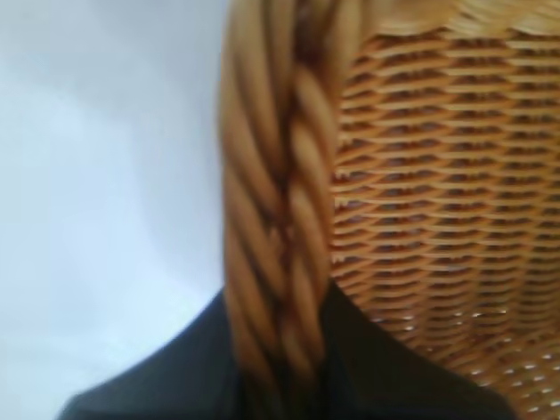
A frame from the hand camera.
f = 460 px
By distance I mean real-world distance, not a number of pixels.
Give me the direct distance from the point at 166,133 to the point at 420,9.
Estimated: 87 mm.
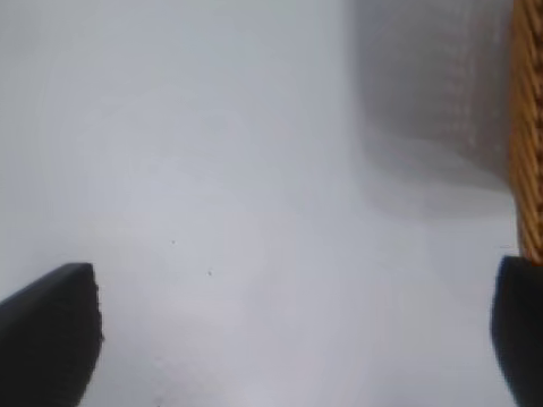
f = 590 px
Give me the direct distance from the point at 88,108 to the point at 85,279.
Estimated: 227 mm.
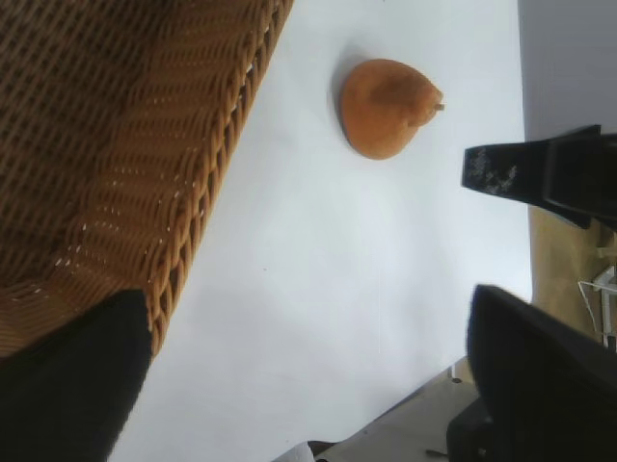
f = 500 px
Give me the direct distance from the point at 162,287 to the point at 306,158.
Estimated: 209 mm.
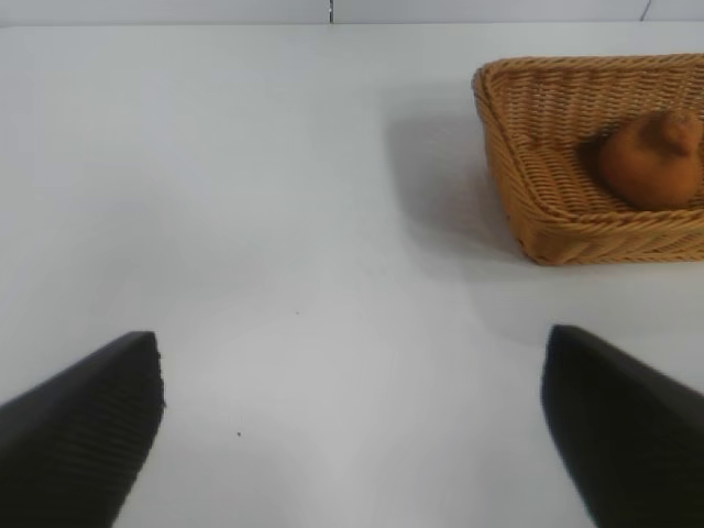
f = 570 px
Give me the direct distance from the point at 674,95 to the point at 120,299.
Estimated: 504 mm.
